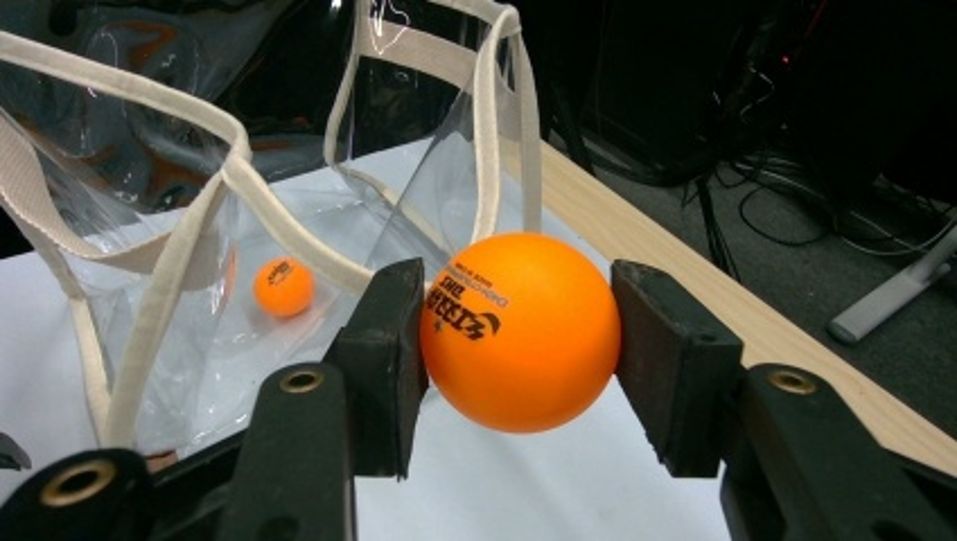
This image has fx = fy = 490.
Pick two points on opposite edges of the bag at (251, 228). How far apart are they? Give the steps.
Real size ≈ 30.1 cm
Endpoints: (36, 249), (537, 202)
Size in the image = √((537 - 36)² + (249 - 202)²) = 503 px
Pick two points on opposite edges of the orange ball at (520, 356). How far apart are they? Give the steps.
Real size ≈ 3.8 cm
Endpoints: (520, 233), (520, 431)
Size in the image = 431 - 233 = 198 px
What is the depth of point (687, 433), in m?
0.076
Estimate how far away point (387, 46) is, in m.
0.344
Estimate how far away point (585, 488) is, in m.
0.271
